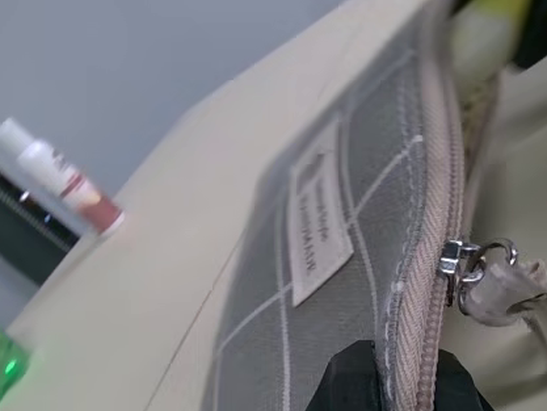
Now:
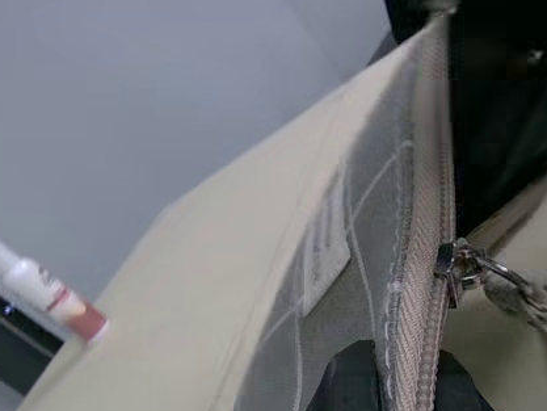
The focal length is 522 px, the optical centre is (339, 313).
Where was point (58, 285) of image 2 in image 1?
[72, 171]
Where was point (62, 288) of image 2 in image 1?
[76, 174]
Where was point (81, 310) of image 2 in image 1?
[96, 199]
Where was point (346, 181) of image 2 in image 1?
moved
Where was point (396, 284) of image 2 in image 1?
moved
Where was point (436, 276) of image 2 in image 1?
on the gripper
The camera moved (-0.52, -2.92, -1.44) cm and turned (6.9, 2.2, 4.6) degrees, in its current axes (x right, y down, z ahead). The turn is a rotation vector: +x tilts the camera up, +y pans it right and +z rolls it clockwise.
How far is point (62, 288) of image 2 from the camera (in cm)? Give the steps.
Same point in image 1: (76, 174)
Lens distortion: small
With the camera's turn undone = (76, 174) rotated by (-6.9, -2.2, -4.6) degrees = (49, 259)
Disparity in y = 259 - 288 = -29 px
Pixels from centre = 259 - 313 = -54 px
Depth = (focal length × move down - pixels from centre × move ahead) / disparity = (522 × (-2.92) - (-54) × (-1.44)) / (-29) = (-1524.24 - 77.76) / (-29) = -1602 / (-29) = 55.2 cm
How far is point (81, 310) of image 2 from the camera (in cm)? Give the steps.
Same point in image 1: (96, 199)
Lens distortion: small
With the camera's turn undone = (96, 199) rotated by (-6.9, -2.2, -4.6) degrees = (70, 282)
Disparity in y = 282 - 310 = -28 px
Pixels from centre = 282 - 313 = -31 px
Depth = (focal length × move down - pixels from centre × move ahead) / disparity = (522 × (-2.92) - (-31) × (-1.44)) / (-28) = (-1524.24 - 44.64) / (-28) = -1568.88 / (-28) = 56.0 cm
